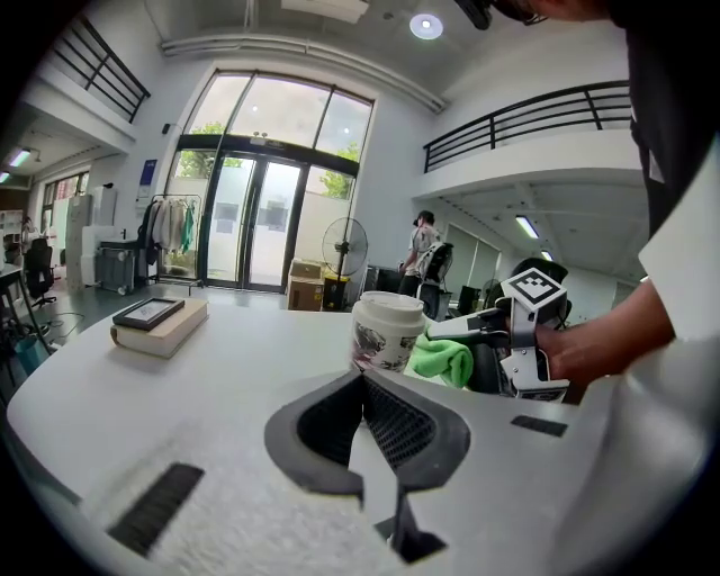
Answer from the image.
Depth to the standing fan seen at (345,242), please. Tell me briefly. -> The standing fan seen at (345,242) lies at roughly 2.27 meters from the camera.
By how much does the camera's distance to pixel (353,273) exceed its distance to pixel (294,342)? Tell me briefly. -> Relative to pixel (294,342), pixel (353,273) is further back by 2.40 meters.
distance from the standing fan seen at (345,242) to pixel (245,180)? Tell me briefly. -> The estimated distance from pixel (245,180) to the standing fan seen at (345,242) is 2.12 meters.
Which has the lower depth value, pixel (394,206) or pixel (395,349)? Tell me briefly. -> Between pixel (394,206) and pixel (395,349), the one more in the foreground is pixel (395,349).
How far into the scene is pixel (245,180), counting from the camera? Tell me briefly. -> Along the camera's viewing axis, pixel (245,180) is 2.29 meters out.
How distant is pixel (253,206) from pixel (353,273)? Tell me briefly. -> Taking depth into account, pixel (353,273) and pixel (253,206) are 2.09 meters apart.
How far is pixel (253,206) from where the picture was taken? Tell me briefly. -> From the viewpoint of this photo, pixel (253,206) is 2.46 meters away.
